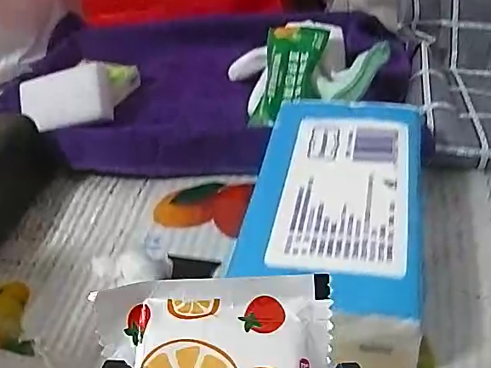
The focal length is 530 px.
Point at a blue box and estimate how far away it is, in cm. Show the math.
Position in the image: (337, 190)
Endpoints: (238, 236), (420, 241)
Span in pixels = sqrt((420 - 238)^2 + (241 - 236)^2) = 182 px
Actual span ≈ 8.6 cm
Distance = focal length * actual span / span in pixels = 530 * 8.6 / 182 = 25.0 cm
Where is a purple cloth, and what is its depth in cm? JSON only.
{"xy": [152, 129], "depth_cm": 36.9}
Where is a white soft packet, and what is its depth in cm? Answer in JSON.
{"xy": [228, 359], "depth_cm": 12.0}
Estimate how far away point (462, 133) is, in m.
0.326
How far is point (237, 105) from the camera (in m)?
0.431
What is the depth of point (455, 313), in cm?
26.3
